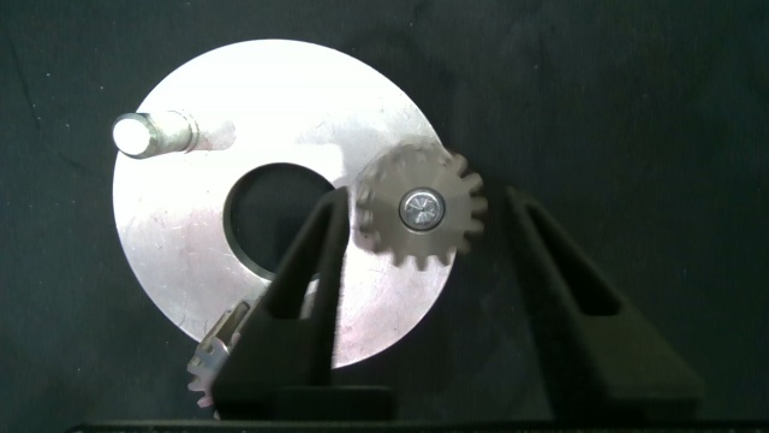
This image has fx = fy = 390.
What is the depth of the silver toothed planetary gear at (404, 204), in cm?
12.3
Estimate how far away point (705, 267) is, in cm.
16.3
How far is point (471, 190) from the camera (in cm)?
12.1
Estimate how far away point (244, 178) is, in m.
0.15
